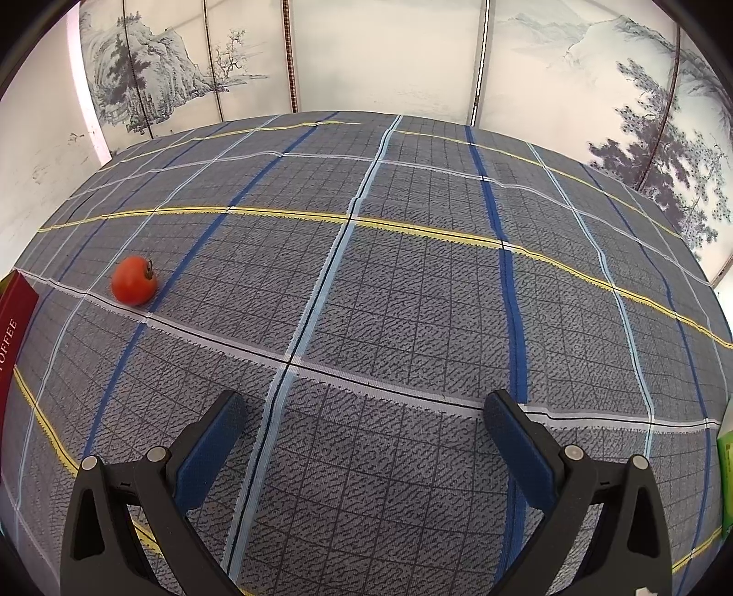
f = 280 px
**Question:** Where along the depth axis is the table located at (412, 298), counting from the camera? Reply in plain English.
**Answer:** Measured from the camera, the table located at (412, 298) is 0.145 metres away.

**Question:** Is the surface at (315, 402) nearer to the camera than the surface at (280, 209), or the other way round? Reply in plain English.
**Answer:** Between the surface at (280, 209) and the surface at (315, 402), the one more in the foreground is the surface at (315, 402).

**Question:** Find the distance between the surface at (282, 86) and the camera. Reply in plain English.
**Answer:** From the lens, the surface at (282, 86) is about 0.600 metres away.

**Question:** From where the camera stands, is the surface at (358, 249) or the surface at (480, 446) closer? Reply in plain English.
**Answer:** When the surface at (358, 249) and the surface at (480, 446) are compared by distance to the camera, the closer is the surface at (480, 446).

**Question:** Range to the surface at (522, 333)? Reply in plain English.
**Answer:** The surface at (522, 333) lies at roughly 0.131 metres from the camera.

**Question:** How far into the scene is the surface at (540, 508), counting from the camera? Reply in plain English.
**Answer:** Seen from the camera, the surface at (540, 508) lies at a depth of 0.053 metres.

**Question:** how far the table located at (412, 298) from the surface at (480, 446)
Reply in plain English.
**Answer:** Measured in 3D, the distance from the table located at (412, 298) to the surface at (480, 446) is 0.080 metres.

